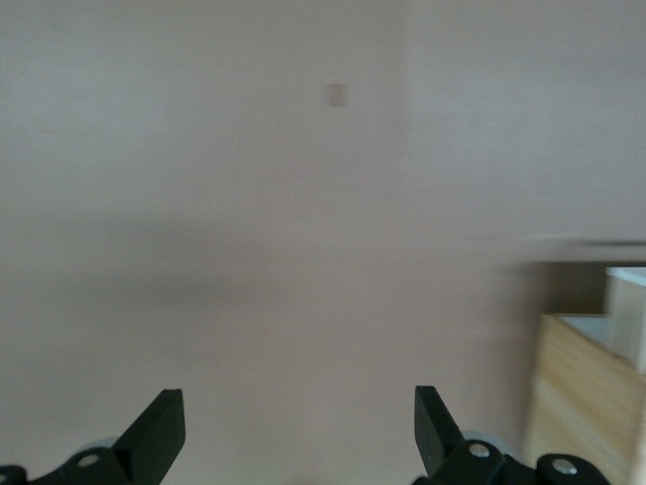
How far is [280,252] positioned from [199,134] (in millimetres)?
198

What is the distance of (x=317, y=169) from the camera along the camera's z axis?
549 millimetres

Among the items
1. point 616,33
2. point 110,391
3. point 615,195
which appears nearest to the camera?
point 616,33

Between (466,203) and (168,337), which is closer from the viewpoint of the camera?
(466,203)

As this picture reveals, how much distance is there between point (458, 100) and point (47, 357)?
2.387ft

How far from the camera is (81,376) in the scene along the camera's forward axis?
619 millimetres

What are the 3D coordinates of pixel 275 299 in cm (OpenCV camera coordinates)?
(-7.7, 7.9, 59.0)

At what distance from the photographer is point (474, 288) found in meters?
0.587

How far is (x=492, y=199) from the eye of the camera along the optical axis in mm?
558

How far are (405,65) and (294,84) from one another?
0.151 metres

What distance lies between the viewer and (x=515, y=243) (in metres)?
0.572

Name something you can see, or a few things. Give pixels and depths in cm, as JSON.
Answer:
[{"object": "cabinet", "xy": [585, 394], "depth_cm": 49.6}]

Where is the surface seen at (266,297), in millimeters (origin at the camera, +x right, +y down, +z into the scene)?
(-89, 76, 589)

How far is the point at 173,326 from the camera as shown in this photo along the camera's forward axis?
600 millimetres

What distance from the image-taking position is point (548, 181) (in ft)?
1.812

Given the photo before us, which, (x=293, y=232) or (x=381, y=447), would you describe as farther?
(x=381, y=447)

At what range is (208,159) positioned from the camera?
54.7 centimetres

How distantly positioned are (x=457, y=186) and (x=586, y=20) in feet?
0.867
